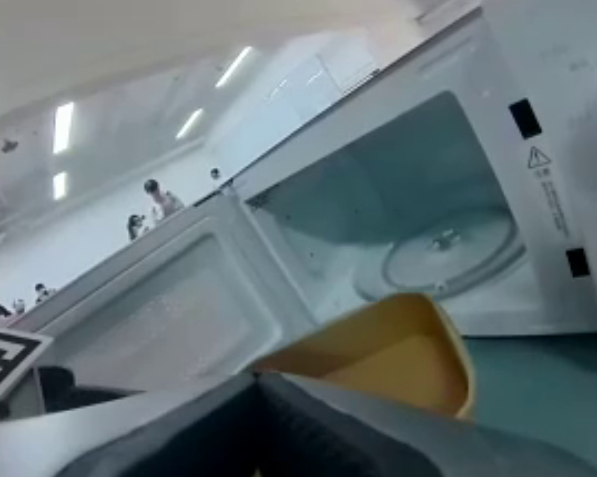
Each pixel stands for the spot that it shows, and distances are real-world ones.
Input: How far is point x=367, y=316 located from point x=45, y=12? Tell me briefly.
Output: Around 276.4 cm.
Input: How far is point x=65, y=336 located from point x=118, y=344? Tell me briefly.
Output: Around 5.8 cm.
Input: How far is point x=149, y=251 located from point x=45, y=3? Tell me briefly.
Output: Around 261.9 cm.
